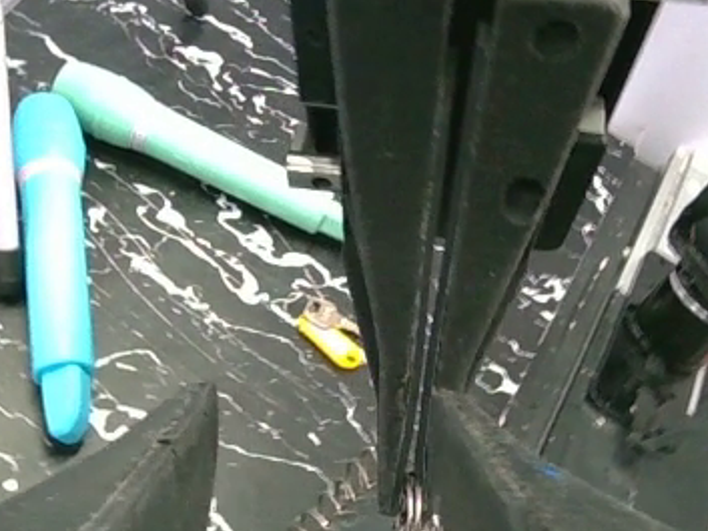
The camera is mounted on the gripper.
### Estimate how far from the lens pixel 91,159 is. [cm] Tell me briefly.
Estimated at 53.5 cm.

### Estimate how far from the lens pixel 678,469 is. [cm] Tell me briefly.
Estimated at 53.0 cm.

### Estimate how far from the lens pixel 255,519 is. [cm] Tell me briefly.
Estimated at 40.4 cm.

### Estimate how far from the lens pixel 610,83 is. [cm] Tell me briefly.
Estimated at 17.5 cm.

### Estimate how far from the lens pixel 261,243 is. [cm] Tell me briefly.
Estimated at 53.7 cm.

